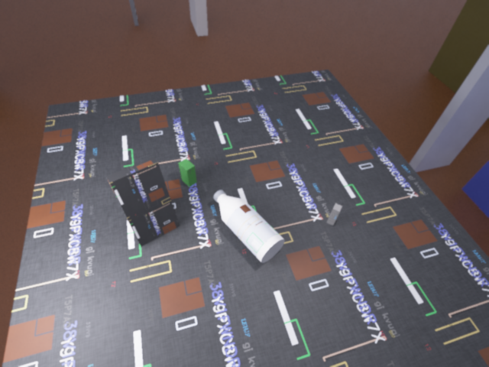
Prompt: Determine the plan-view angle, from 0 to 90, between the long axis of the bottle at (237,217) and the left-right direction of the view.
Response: roughly 50 degrees

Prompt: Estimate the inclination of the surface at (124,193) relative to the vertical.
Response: roughly 14 degrees

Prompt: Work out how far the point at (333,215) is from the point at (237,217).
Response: roughly 232 mm

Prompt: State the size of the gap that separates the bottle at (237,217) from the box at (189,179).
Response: roughly 89 mm

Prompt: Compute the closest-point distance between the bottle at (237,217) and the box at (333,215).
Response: roughly 138 mm

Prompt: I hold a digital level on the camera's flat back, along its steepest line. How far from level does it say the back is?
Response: roughly 39 degrees

